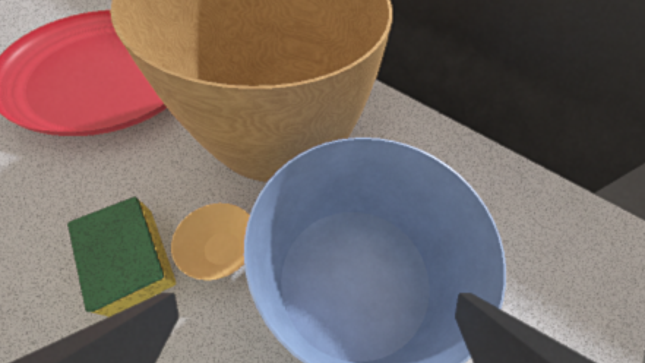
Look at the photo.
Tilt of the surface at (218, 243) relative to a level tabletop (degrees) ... 1 degree
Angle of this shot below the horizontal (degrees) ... 57 degrees
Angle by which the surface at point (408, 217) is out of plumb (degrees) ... 11 degrees
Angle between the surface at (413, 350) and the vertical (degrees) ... 12 degrees
